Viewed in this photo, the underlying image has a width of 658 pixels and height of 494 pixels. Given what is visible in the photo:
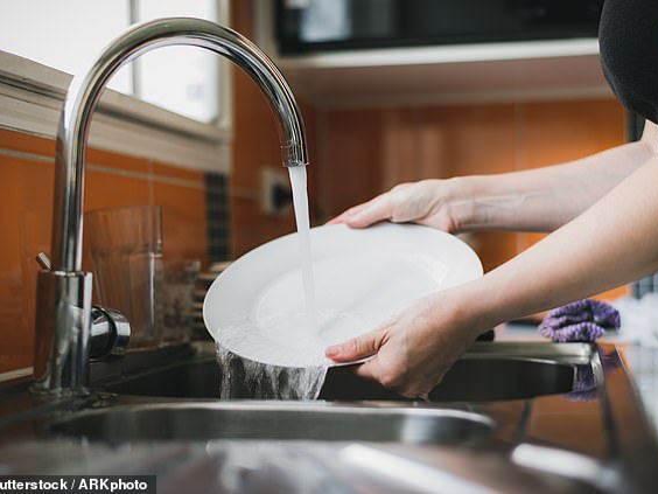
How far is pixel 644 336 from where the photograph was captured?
1.12 metres

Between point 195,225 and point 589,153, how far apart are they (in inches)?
45.3

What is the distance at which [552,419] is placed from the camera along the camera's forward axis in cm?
59

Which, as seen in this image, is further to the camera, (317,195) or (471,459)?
(317,195)

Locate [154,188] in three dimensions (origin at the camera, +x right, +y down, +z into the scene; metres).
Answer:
(-0.26, -0.09, 1.21)

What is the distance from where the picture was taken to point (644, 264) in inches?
27.8

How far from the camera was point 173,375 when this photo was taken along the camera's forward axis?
39.1 inches

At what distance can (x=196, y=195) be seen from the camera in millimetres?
1383

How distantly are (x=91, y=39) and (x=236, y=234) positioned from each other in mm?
474

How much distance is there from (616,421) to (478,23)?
1.21 metres

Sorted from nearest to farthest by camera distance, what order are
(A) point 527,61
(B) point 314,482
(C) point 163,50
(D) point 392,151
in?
(B) point 314,482, (C) point 163,50, (A) point 527,61, (D) point 392,151

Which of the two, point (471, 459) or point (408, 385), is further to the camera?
point (408, 385)

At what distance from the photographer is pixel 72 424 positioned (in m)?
0.64

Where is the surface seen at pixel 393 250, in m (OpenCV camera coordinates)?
(0.08, 0.00, 1.06)

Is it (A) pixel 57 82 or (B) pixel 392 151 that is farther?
(B) pixel 392 151

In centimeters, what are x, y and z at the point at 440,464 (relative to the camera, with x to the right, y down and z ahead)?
(7, 13, 49)

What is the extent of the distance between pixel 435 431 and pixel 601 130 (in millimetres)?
1656

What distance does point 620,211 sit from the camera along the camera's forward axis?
686 mm

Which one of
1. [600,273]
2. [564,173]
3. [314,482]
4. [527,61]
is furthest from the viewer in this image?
[527,61]

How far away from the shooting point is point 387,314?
0.93 m

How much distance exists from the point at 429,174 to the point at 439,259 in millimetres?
1162

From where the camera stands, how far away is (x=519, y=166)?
6.97 ft

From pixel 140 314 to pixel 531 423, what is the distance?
0.55 m
